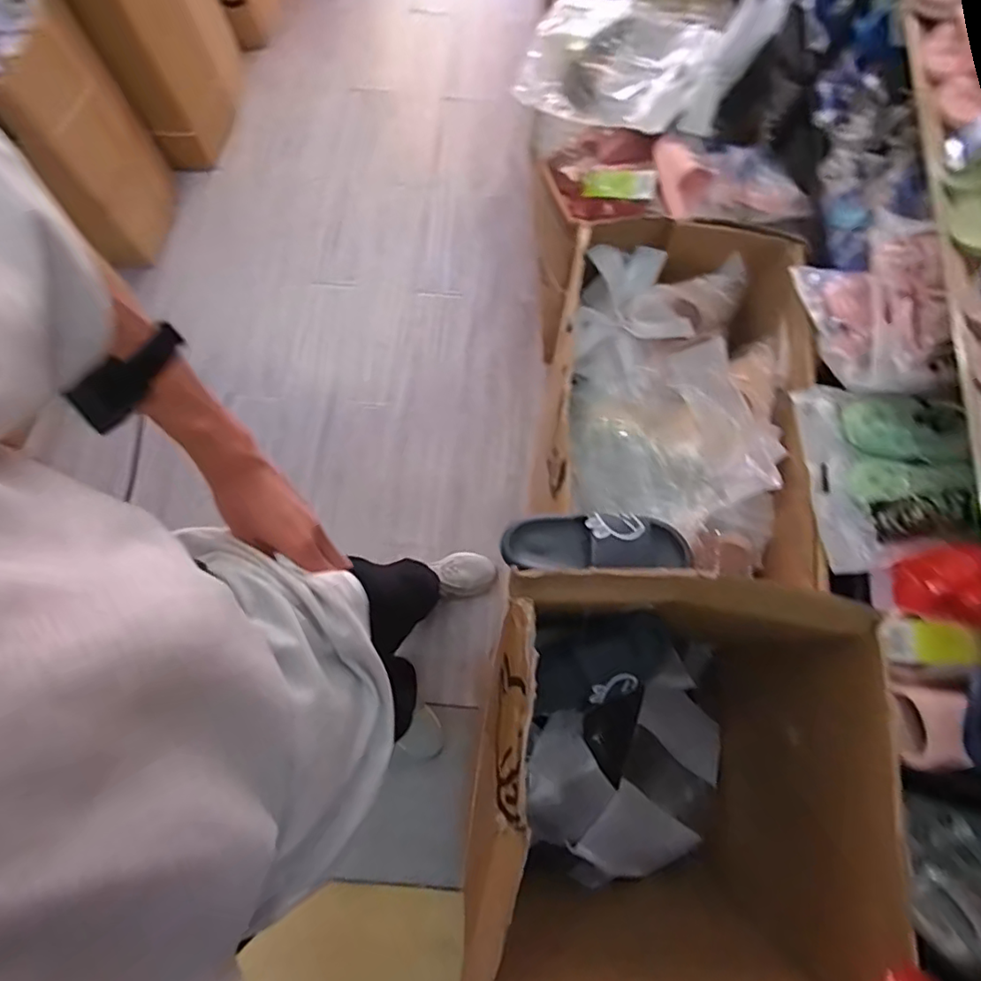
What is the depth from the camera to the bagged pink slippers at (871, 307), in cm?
88.9
